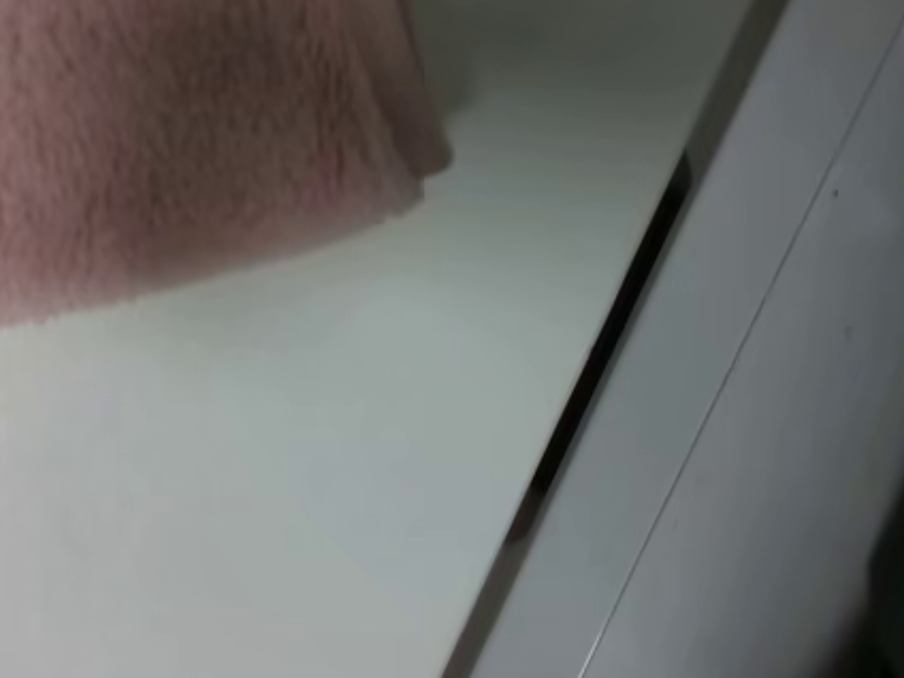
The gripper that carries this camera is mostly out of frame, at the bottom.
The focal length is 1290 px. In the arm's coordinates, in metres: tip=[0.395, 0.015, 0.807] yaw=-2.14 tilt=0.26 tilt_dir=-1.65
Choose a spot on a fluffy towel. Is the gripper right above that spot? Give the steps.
Fluffy towel: pixel (71, 60)
Where the gripper would land: (327, 368)
Error right in the picture ≈ -0.035 m
Error up in the picture ≈ 0.050 m
Picture right, in the arm's axes = (cos(yaw), sin(yaw)) = (cos(-2.14), sin(-2.14)) = (-0.539, -0.842)
Picture up, in the arm's axes = (-sin(yaw), cos(yaw)) = (0.842, -0.539)
Move = error right × picture right + error up × picture up = -0.035 × (-0.539, -0.842) + 0.050 × (0.842, -0.539) = (0.061, 0.003) m
Target = tip + move = (0.395, 0.015) + (0.061, 0.003) = (0.456, 0.018) m
Distance to move = √(0.061² + 0.003²) = 0.061 m
Lined up (within 0.02 m)? 0.061 ≥ 0.02, so no
